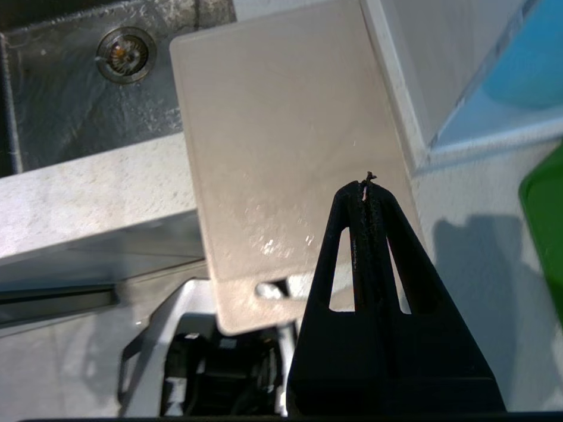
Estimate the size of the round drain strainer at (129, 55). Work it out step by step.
True size: about 11.2 cm
Opposite edges: (96, 55), (155, 55)
Size in pixels = 155 - 96 = 59 px
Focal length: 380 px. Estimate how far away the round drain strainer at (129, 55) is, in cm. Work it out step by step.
Depth = focal length * true size / size in pixels = 380 * 11.2 / 59 = 72.1 cm
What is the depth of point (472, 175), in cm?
44.8
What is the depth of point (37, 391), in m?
1.196
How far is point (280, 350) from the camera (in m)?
1.016
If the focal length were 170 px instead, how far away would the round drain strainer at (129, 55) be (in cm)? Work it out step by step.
Depth = focal length * true size / size in pixels = 170 * 11.2 / 59 = 32.3 cm
